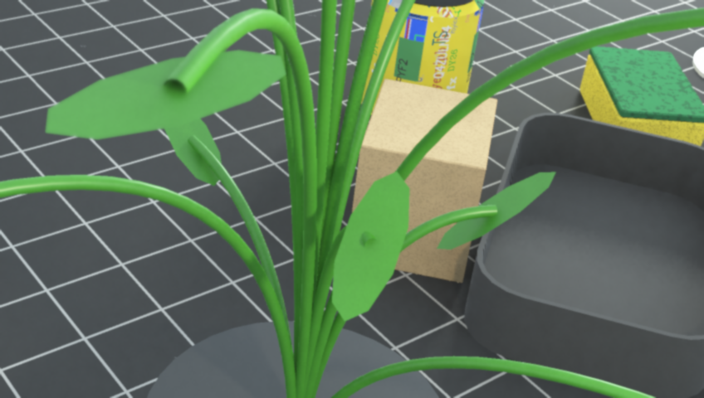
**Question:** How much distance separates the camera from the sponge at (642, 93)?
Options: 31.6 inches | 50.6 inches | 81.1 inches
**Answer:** 31.6 inches

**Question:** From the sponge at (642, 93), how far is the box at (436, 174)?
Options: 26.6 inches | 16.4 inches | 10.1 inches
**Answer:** 10.1 inches

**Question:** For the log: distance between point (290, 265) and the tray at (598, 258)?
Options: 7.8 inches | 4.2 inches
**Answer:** 7.8 inches

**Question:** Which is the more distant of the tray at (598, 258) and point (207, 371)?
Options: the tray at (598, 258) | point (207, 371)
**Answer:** the tray at (598, 258)

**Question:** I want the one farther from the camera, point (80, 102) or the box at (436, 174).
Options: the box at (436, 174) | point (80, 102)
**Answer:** the box at (436, 174)

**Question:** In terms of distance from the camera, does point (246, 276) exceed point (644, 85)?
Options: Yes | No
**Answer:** No

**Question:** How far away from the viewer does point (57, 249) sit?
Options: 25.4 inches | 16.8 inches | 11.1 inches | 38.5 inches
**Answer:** 25.4 inches

